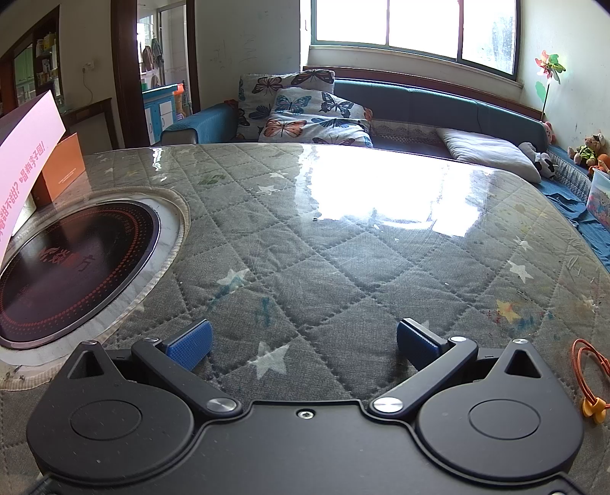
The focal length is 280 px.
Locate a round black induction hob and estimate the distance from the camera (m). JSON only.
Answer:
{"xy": [76, 267], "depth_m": 0.206}

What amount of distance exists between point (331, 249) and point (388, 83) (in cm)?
201.3

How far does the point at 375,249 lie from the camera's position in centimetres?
22.1

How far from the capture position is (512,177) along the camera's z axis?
1.259 ft

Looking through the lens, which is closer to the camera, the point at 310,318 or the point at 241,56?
the point at 310,318

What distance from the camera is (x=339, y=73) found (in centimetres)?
186.2

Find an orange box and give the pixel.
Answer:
(63, 168)

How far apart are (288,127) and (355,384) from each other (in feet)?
4.864

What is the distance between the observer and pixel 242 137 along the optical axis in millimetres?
1644

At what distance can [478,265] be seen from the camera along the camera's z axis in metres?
0.204

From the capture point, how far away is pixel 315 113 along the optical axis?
59.70 inches

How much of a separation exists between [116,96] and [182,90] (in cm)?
157.2

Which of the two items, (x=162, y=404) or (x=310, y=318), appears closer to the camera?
(x=162, y=404)

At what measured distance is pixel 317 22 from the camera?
76.21 inches

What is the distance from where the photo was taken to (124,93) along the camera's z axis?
186.2 centimetres

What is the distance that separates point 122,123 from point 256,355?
277.2cm

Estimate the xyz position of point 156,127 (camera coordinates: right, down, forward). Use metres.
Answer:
(-1.775, -1.486, 2.805)

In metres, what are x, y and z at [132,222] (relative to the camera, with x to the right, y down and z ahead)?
(-0.189, -0.033, 0.266)

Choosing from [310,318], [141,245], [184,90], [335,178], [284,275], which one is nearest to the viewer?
[310,318]
